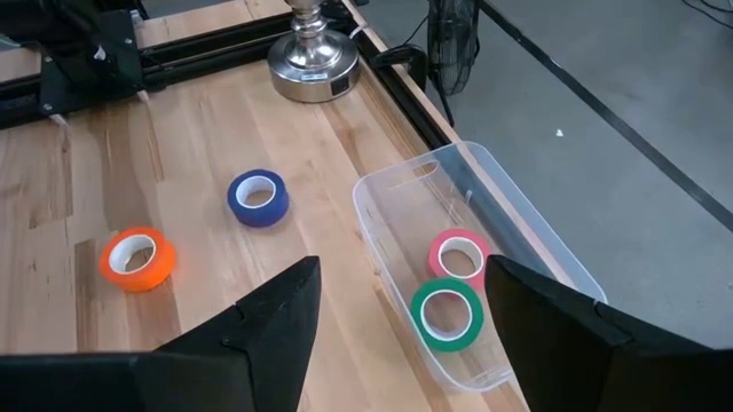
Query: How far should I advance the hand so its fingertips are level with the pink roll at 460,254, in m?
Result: Roughly 0.230 m.
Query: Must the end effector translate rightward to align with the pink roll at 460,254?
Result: Yes.
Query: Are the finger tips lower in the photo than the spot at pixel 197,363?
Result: No.
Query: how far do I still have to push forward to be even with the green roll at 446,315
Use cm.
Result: 18.4 cm.
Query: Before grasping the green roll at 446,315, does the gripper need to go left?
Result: No.
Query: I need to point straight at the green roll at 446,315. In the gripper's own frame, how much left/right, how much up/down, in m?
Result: Right by 0.055 m, then down by 0.155 m.
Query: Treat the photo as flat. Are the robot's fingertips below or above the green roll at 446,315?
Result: Above.
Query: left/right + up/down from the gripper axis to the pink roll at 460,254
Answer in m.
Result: Right by 0.075 m, then down by 0.117 m.
